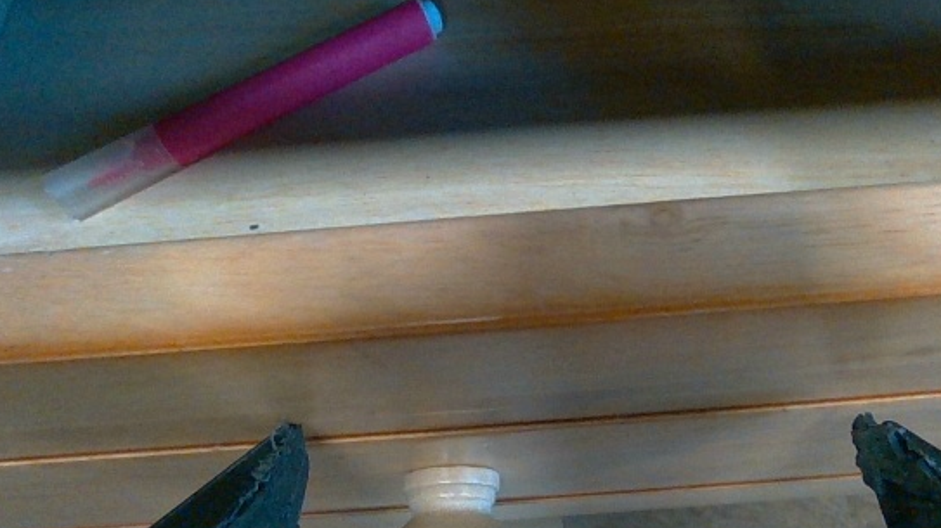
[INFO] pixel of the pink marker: (250, 106)
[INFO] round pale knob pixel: (453, 523)
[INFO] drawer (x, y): (519, 276)
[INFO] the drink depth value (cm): drink not found
